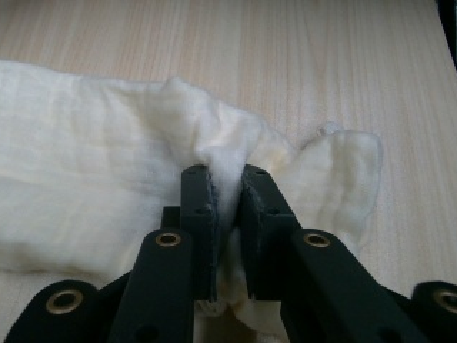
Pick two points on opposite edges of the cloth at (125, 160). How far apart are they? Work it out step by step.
Actual span ≈ 6.8 cm
Edge pixels: (98, 280), (144, 83)
Apparent span = √((144 - 98)² + (280 - 83)²) = 202 px
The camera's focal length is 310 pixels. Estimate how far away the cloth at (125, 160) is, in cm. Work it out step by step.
Depth = focal length · actual span / apparent span = 310 · 6.8 / 202 = 10.4 cm
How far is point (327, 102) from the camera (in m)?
0.141
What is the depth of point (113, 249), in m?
0.089
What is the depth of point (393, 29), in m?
0.164
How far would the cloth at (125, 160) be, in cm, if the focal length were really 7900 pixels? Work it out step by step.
Depth = focal length · actual span / apparent span = 7900 · 6.8 / 202 = 265.9 cm
